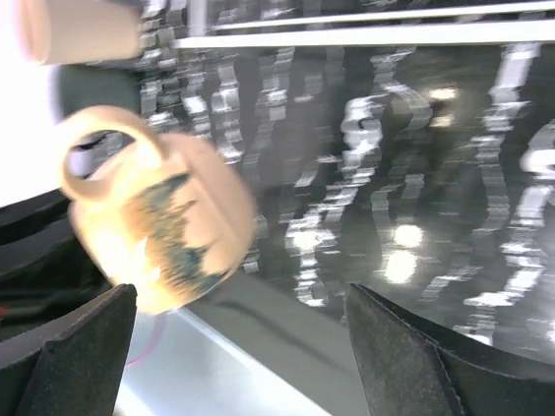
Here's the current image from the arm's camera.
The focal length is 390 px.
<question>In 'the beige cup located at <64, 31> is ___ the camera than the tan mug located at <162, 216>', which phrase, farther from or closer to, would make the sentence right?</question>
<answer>farther from</answer>
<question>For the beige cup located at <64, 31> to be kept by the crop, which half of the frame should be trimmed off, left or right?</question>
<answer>right</answer>
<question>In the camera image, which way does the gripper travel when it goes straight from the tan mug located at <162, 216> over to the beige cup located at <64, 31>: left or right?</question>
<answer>left</answer>
